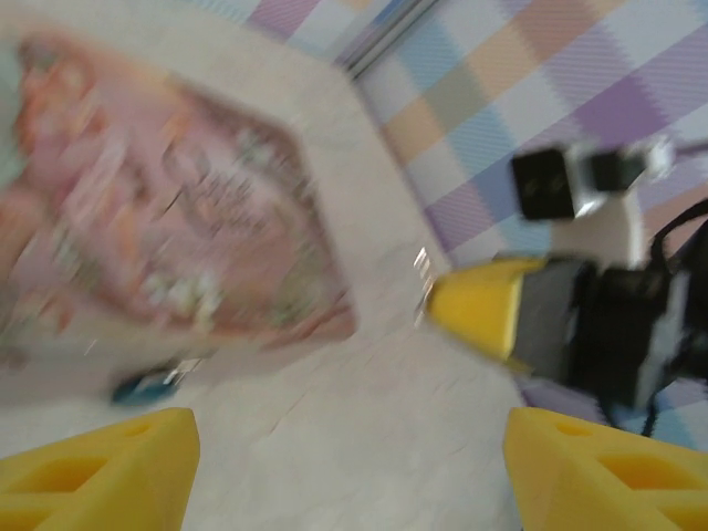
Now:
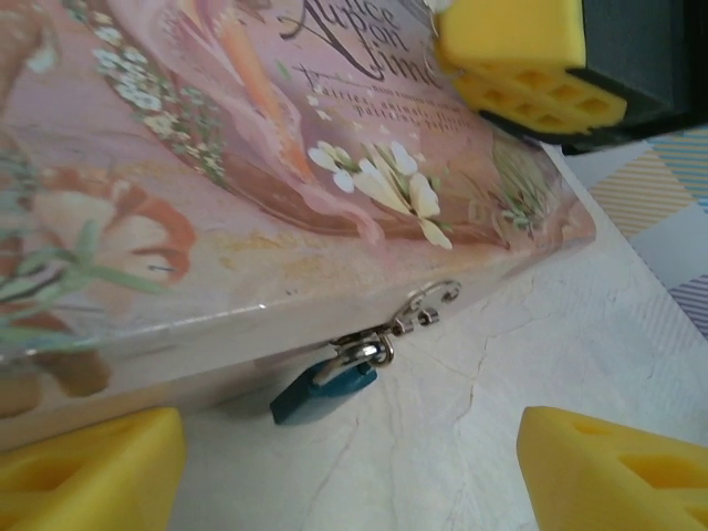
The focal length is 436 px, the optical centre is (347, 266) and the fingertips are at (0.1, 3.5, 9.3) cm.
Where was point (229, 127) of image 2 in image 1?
[104, 272]
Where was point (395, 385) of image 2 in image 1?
[217, 405]
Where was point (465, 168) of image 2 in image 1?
[253, 285]
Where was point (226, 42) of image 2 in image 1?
[119, 224]
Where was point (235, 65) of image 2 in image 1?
[120, 237]
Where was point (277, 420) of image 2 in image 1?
[112, 404]
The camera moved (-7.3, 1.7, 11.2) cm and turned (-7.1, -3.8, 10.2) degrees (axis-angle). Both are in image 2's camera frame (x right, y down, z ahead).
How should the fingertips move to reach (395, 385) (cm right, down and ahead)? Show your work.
Match in image 1: (217, 405)
Lens distortion: small
Corrected for the turn = (217, 405) rotated by (7.1, 3.8, -10.2) degrees = (272, 363)
Disparity in x = 272 - 395 = -123 px
Pixels from centre = 272 - 347 = -75 px
Depth = (focal length × move right - pixels from centre × move ahead) / disparity = (436 × (-7.3) - (-75) × 11.2) / (-123) = (-3182.8 - (-840)) / (-123) = -2342.8 / (-123) = 19.0 cm
Right of the camera = (x - centre x) × depth / focal length = (395 - 347) × 19.0 / 436 = 2.1 cm
Down from the camera = (y - centre y) × depth / focal length = (385 - 266) × 19.0 / 436 = 5.2 cm
Offset = (right, down, depth) - fingertips = (2.1, 5.2, 19.0) - (0.1, 3.5, 9.3) = (2.0, 1.7, 9.7) cm
Is that point where the fingertips would close? no
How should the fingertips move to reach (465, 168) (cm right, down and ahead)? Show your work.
Match in image 1: (253, 285)
Lens distortion: small
Corrected for the turn = (253, 285) rotated by (7.1, 3.8, -10.2) degrees = (283, 245)
Disparity in x = 283 - 465 = -182 px
Pixels from centre = 283 - 347 = -64 px
Depth = (focal length × move right - pixels from centre × move ahead) / disparity = (436 × (-7.3) - (-64) × 11.2) / (-182) = (-3182.8 - (-716.8)) / (-182) = -2466 / (-182) = 13.5 cm
Right of the camera = (x - centre x) × depth / focal length = (465 - 347) × 13.5 / 436 = 3.7 cm
Down from the camera = (y - centre y) × depth / focal length = (168 - 266) × 13.5 / 436 = -3.0 cm
Offset = (right, down, depth) - fingertips = (3.7, -3.0, 13.5) - (0.1, 3.5, 9.3) = (3.6, -6.5, 4.2) cm
Is that point where the fingertips would close? no
